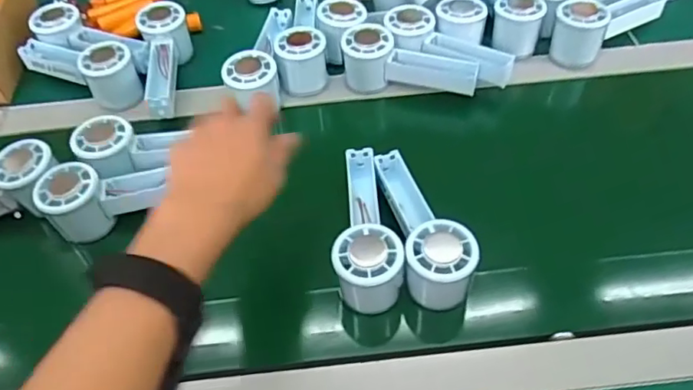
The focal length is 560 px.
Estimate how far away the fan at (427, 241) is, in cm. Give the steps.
Edges: (398, 150), (443, 311)
Actual size ≈ 14.8 cm
Apparent size = √((443 − 398)² + (311 − 150)²) = 167 px
Depth = focal length × actual size ÷ apparent size = 560 × 14.8 ÷ 167 = 49.6 cm
